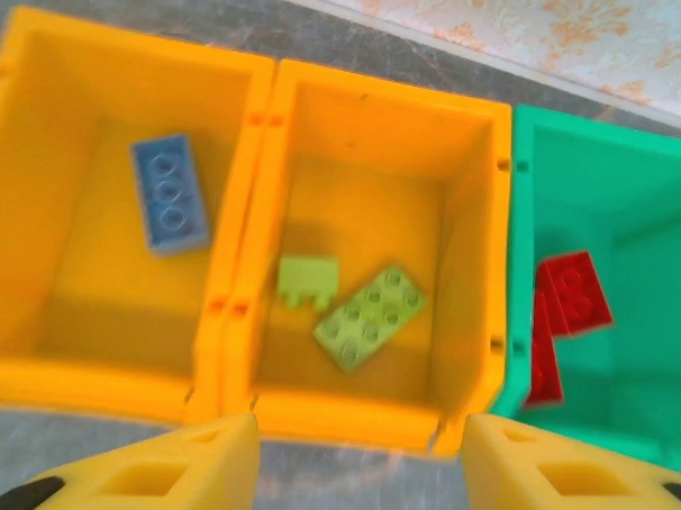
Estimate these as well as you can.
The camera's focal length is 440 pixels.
Seen from the wrist camera, the green bin @ (x=674, y=225) is offset from the fingertips by 17.9 cm to the right.
Measured along the approach axis, the fingertips are short of the green bin @ (x=674, y=225) by 17.0 cm.
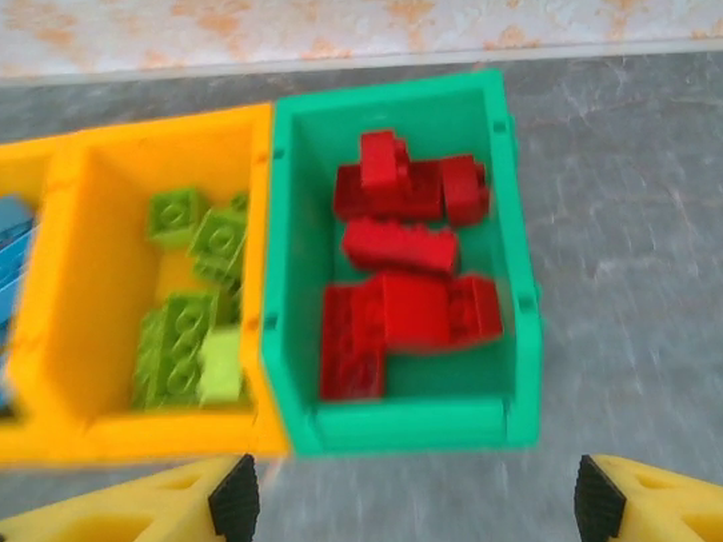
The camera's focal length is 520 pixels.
Seen from the wrist camera, the green bin @ (x=406, y=418) is offset from the fingertips by 0.4 cm to the left.
Measured along the approach axis, the fingertips are short of the green bin @ (x=406, y=418) by 12.4 cm.
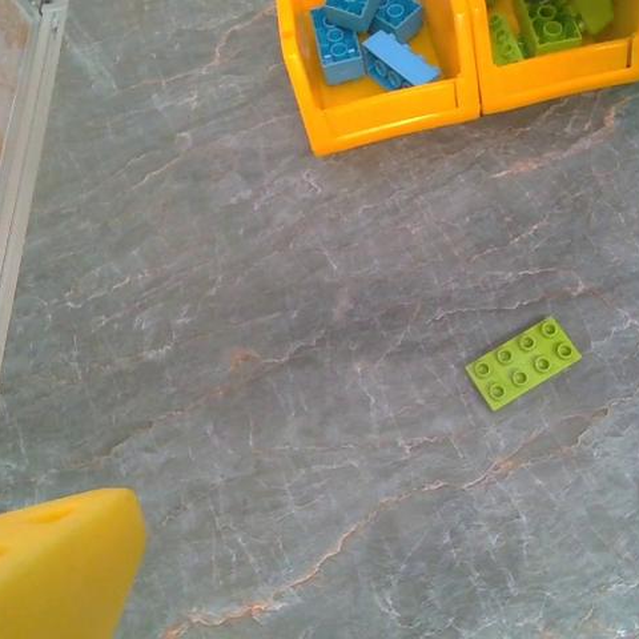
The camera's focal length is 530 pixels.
Seen from the wrist camera, the flat lime green studded plate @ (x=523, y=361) is offset from the fingertips by 7.4 cm to the right.
Measured along the approach axis, the fingertips are short of the flat lime green studded plate by 20.7 cm.
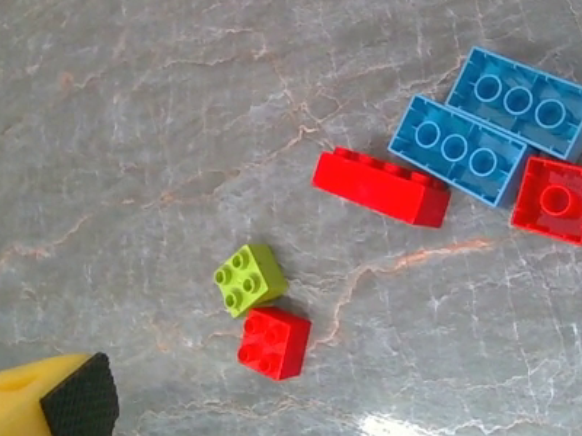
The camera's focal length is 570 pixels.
Seen from the wrist camera, the lime green brick @ (x=250, y=279) is offset from the fingertips by 6.8 cm to the left.
Measured along the approach axis, the fingertips are short of the long red brick @ (x=380, y=186) by 17.6 cm.
